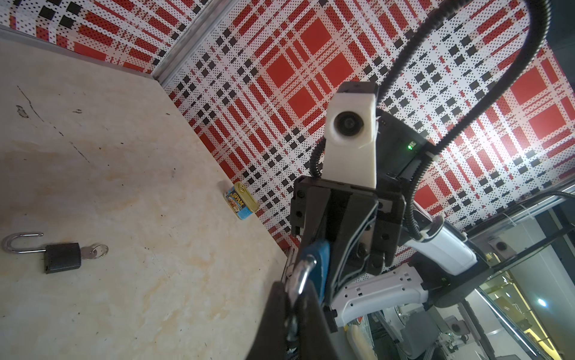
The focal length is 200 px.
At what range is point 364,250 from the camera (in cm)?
16.9

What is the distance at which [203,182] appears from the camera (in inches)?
22.18

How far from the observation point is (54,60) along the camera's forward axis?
0.397m

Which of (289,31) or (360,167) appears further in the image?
(289,31)

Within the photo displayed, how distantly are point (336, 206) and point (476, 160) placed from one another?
0.691m

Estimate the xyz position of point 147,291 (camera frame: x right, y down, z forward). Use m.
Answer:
(-0.223, 0.163, 0.312)

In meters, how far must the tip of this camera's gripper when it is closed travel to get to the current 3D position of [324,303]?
0.036

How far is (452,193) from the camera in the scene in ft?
2.142

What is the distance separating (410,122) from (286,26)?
1.543ft

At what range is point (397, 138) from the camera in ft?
0.718

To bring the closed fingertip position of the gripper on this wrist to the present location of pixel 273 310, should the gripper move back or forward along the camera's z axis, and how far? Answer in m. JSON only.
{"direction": "back", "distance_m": 0.021}

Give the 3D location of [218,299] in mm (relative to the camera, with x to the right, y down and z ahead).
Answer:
(-146, 226, 402)

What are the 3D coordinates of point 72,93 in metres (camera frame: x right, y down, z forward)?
(-0.423, -0.151, 0.389)

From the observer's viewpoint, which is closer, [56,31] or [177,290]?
[177,290]

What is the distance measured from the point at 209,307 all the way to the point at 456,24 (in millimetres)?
883

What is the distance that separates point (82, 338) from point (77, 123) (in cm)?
33.0

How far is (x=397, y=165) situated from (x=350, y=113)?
0.372 ft

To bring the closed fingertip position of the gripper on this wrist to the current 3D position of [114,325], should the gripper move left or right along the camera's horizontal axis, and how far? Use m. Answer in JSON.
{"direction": "left", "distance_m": 0.229}

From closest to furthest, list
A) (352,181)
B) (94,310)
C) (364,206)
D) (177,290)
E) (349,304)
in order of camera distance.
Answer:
(364,206) < (352,181) < (94,310) < (177,290) < (349,304)

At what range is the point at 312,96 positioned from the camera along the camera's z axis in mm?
651

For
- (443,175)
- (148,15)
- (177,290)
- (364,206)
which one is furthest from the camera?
(443,175)

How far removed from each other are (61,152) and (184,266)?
0.855ft

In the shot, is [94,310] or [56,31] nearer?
[94,310]

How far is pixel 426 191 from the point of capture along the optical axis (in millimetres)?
663

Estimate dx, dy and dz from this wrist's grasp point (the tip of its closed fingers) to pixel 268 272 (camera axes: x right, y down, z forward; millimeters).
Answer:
(-67, 201, 483)

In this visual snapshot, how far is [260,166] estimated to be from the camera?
73.1cm

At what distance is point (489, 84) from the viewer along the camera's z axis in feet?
1.875
